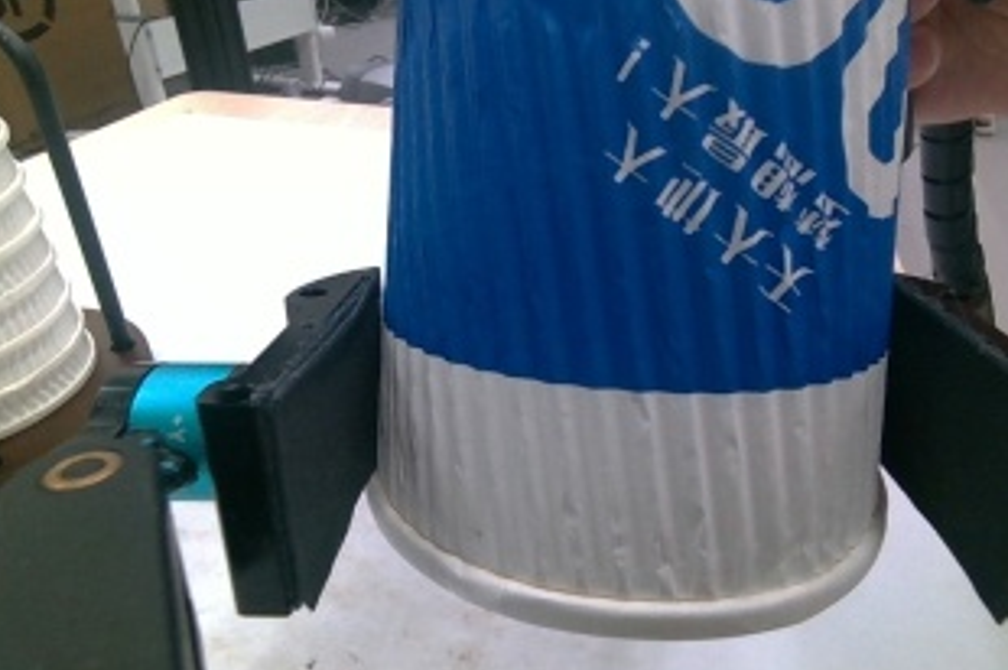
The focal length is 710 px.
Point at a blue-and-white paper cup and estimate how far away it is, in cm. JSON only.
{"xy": [651, 63], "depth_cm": 6.3}
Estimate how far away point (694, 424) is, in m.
0.07
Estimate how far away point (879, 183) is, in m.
0.07
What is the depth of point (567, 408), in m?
0.07
